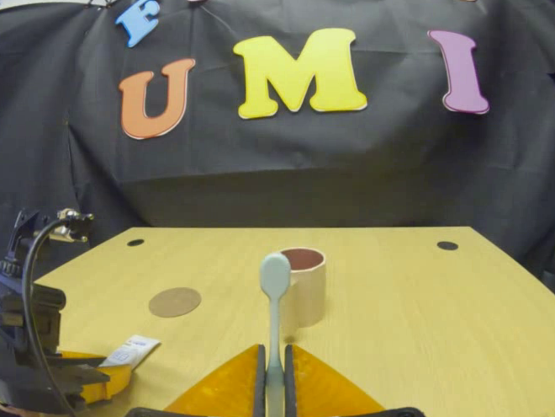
Which is further into the scene, the cup at (305, 285) or the spot at pixel (82, 115)? Tell me briefly.
Farther: the spot at pixel (82, 115)

Could you check if the spot at pixel (384, 242) is closer to the camera than 1.5 metres? True or false?
true

Where along the depth axis is the spot at pixel (491, 334), counting from the camera? No need to be exact. Answer in a sentence.
The spot at pixel (491, 334) sits about 0.24 metres away.

What depth does the camera see the spot at pixel (234, 181) at? No need to be exact. Answer in a sentence.
The spot at pixel (234, 181) sits about 0.77 metres away.

Work out how far the spot at pixel (443, 217) is from the camera's viewpoint. No need to be exact. Answer in a sentence.
The spot at pixel (443, 217) sits about 0.67 metres away.

Determine the distance from the cup at (305, 285) to the spot at pixel (82, 115). No need to be exact. Tell me briefly.
1.03 metres or so.

Say how far the spot at pixel (234, 181) is from the spot at pixel (144, 75). No need to be exact. Tell me briefly.
~0.57 metres

